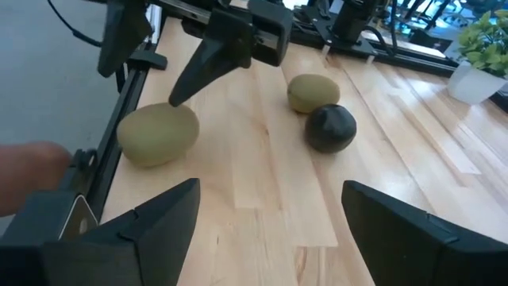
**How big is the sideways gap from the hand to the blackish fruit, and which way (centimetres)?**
7.5 centimetres right

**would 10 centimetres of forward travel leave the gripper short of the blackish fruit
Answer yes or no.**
Yes

